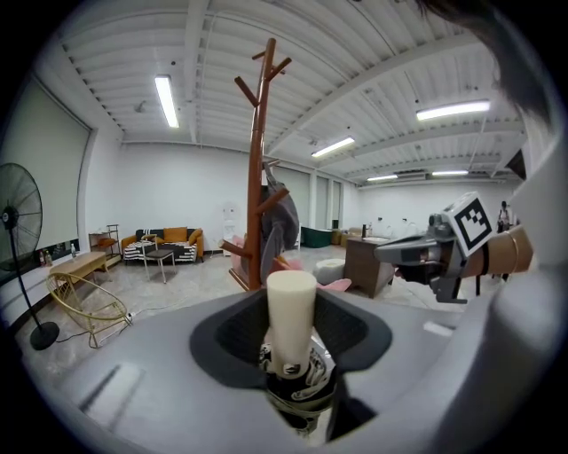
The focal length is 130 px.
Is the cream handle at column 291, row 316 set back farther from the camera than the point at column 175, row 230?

nope

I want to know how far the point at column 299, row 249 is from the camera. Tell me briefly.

Measured from the camera, the point at column 299, row 249 is 367 centimeters away.

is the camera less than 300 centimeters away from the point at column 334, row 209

nope

